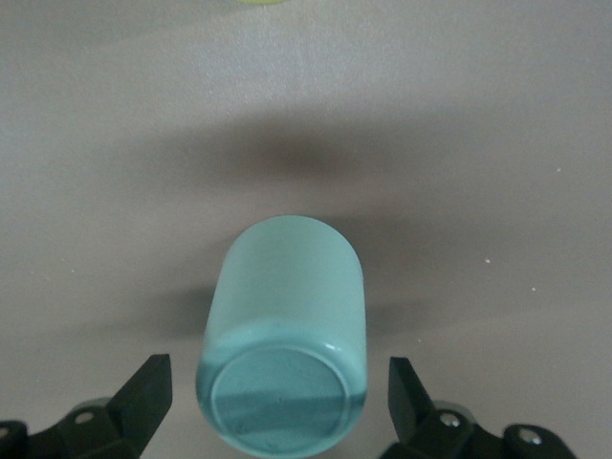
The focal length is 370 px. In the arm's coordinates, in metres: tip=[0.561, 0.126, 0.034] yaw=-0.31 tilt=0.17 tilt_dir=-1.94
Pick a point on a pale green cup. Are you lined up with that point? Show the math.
Pale green cup: at (284, 359)
Spot straight below the gripper: (284, 365)
Offset right in the image ≈ 0.004 m
Offset up in the image ≈ 0.035 m
Image right, in the arm's axes = (cos(yaw), sin(yaw)) = (cos(-0.31), sin(-0.31)) = (0.952, -0.305)
Image up, in the arm's axes = (-sin(yaw), cos(yaw)) = (0.305, 0.952)
Move = offset right * image right + offset up * image up = 0.004 * (0.952, -0.305) + 0.035 * (0.305, 0.952) = (0.014, 0.032) m
Target = tip + move = (0.561, 0.126) + (0.014, 0.032) = (0.575, 0.158) m
Distance to move = sqrt(0.014^2 + 0.032^2) = 0.035 m
Lined up (within 0.02 m)? 0.035 >= 0.02, so no
